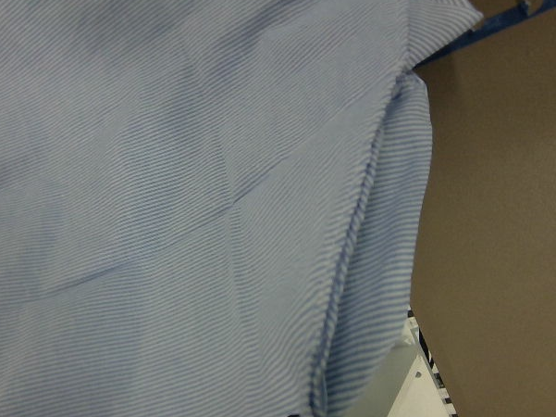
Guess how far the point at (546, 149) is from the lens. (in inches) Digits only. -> 10.9
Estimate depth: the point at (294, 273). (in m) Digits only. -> 0.181
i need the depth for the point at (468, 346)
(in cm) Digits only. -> 34.6
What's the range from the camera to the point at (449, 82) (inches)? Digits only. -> 10.8
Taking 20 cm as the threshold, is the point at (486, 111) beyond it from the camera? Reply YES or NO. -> YES.
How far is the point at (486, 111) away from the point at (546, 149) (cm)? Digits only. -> 4.7
